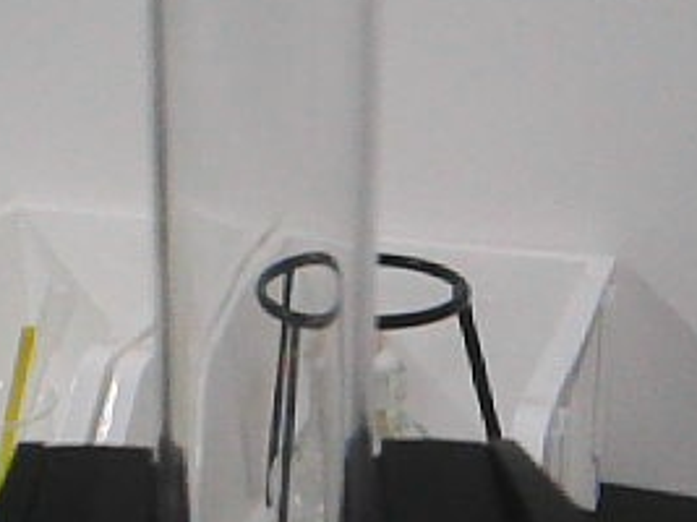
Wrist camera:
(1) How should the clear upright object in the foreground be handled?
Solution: Grip it gently and keep it upright, since it may be fragile.
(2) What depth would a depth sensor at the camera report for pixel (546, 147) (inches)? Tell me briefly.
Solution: Close to 23.4 inches.
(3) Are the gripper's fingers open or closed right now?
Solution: Partly open, around a clear cylinder
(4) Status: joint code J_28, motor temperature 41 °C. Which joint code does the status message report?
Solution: J_28
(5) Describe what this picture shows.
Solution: A clear upright cylinder stands close to the camera between dark gripper fingers, with a black ring stand and white bins against a pale wall behind it.
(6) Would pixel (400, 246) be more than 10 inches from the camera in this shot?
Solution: Yes
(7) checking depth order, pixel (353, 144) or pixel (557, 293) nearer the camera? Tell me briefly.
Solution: The nearer one is pixel (353, 144).
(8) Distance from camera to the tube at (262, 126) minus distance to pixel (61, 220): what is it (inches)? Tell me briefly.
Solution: My estimate is -22.3 inches.
